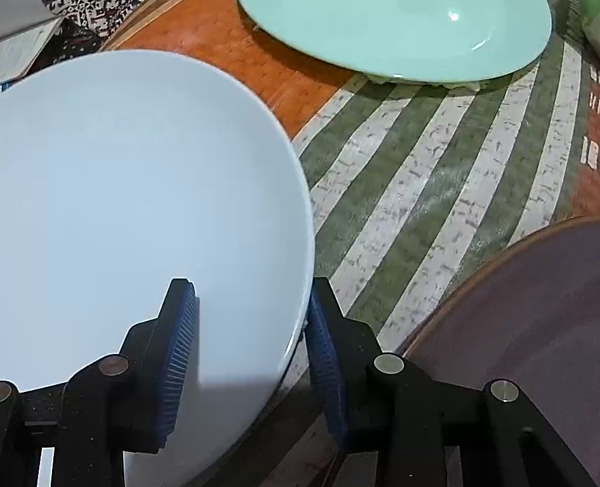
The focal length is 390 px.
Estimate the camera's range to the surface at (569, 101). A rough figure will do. The depth is 0.14 meters.
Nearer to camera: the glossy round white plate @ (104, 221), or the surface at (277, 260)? It looks like the surface at (277, 260) is nearer.
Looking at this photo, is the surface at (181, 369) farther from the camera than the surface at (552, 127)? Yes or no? No.
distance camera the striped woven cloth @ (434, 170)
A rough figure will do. I'd say 0.14 meters.
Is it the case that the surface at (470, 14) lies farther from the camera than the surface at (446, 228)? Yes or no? Yes.
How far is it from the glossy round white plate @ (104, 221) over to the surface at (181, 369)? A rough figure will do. I get 0.08 meters.
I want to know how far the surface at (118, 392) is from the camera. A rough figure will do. 0.07 meters or so.
